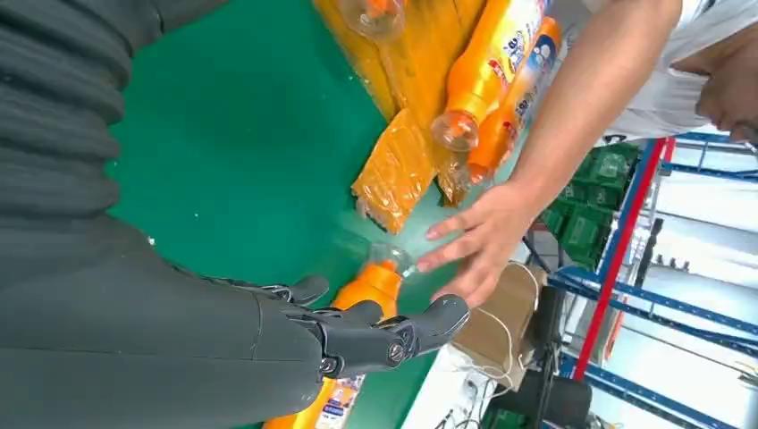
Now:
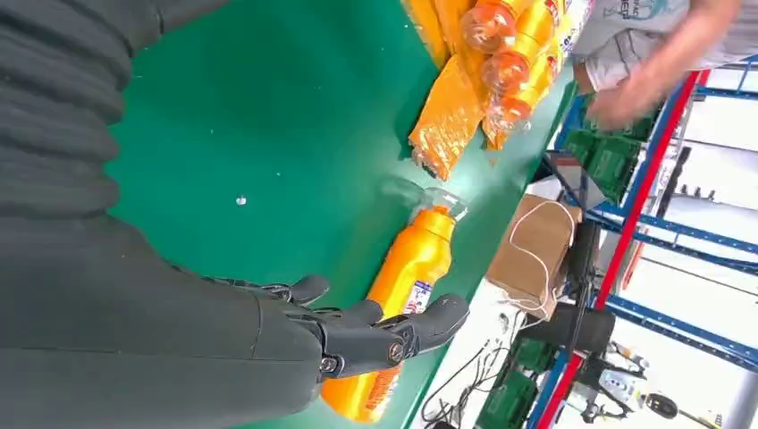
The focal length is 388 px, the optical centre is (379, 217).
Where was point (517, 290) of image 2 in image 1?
[480, 355]
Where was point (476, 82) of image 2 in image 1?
[428, 138]
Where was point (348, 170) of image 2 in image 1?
[282, 217]
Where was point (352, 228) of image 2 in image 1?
[287, 279]
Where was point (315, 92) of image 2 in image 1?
[245, 133]
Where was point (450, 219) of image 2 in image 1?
[396, 275]
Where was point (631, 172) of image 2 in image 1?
[605, 240]
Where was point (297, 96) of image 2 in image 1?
[222, 136]
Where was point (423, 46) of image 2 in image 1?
[370, 98]
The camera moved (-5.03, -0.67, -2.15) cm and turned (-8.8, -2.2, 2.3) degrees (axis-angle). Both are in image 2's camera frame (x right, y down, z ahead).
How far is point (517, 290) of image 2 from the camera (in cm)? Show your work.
Match in image 1: (480, 355)
Lens distortion: small
With the camera's turn undone = (480, 355) rotated by (8.8, 2.2, -2.3) degrees = (496, 288)
Disparity in x = 496 - 517 = -21 px
Pixels from centre = 496 - 379 = 117 px
Depth = (focal length * move right - pixels from centre * move ahead) / disparity = (388 * (-5.03) - 117 * (-2.15)) / (-21) = (-1951.64 - (-251.55)) / (-21) = -1700.09 / (-21) = 81.0 cm
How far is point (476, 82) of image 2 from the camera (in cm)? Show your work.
Match in image 1: (428, 138)
Lens distortion: small
With the camera's turn undone = (428, 138) rotated by (8.8, 2.2, -2.3) degrees = (441, 70)
Disparity in x = 441 - 476 = -35 px
Pixels from centre = 441 - 379 = 62 px
Depth = (focal length * move right - pixels from centre * move ahead) / disparity = (388 * (-5.03) - 62 * (-2.15)) / (-35) = (-1951.64 - (-133.3)) / (-35) = -1818.34 / (-35) = 52.0 cm
